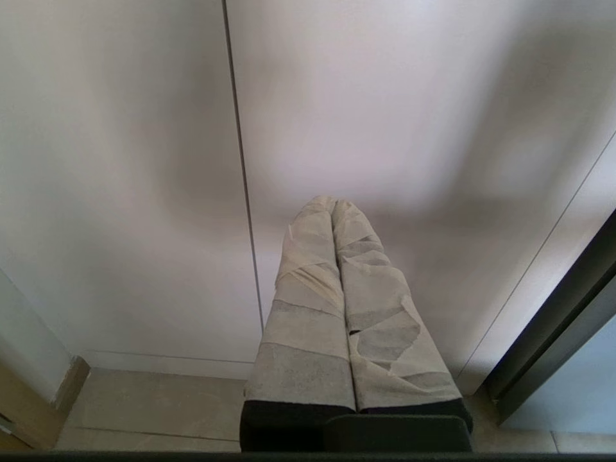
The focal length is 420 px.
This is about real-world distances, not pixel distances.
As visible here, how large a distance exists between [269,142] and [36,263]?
519 millimetres

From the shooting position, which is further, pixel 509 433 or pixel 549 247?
pixel 509 433

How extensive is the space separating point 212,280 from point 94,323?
13.34 inches

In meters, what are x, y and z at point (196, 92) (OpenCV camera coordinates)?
(-0.134, -0.166, 0.495)

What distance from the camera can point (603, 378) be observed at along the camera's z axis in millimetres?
840

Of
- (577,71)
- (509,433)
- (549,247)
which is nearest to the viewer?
(577,71)

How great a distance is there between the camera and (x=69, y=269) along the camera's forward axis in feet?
2.485

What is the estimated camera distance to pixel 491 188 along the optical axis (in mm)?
596

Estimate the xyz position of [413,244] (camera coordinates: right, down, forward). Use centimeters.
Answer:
(17.0, 2.1, 68.7)

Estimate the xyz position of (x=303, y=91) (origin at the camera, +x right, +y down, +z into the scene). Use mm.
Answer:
(-6, -164, 493)

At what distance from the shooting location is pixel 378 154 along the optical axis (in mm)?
559

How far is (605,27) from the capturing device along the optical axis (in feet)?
1.424

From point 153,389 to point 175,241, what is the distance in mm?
571

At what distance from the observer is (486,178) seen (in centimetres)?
58.3

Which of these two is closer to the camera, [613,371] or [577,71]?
[577,71]

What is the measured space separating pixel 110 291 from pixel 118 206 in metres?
0.253

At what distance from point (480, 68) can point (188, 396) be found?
0.989m

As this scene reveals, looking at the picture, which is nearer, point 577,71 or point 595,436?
point 577,71

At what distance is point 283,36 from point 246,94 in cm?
8.3

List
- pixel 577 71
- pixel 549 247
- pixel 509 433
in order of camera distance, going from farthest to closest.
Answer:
1. pixel 509 433
2. pixel 549 247
3. pixel 577 71

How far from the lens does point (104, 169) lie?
0.584m

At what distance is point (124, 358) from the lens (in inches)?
40.78

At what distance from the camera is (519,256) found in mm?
698
